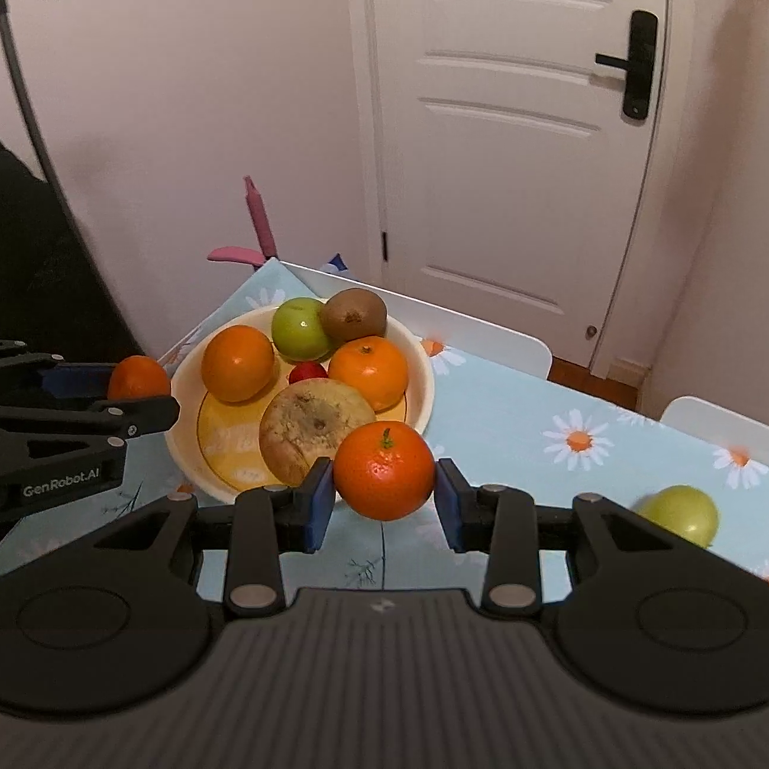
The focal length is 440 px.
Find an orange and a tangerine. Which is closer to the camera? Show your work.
Orange: at (383, 465), depth ≈ 12.8 cm
Tangerine: at (238, 364), depth ≈ 31.2 cm
Depths: 12.8 < 31.2
Closer: orange
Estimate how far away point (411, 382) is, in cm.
32.5
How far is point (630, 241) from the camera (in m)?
1.010
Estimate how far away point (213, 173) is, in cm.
83.1
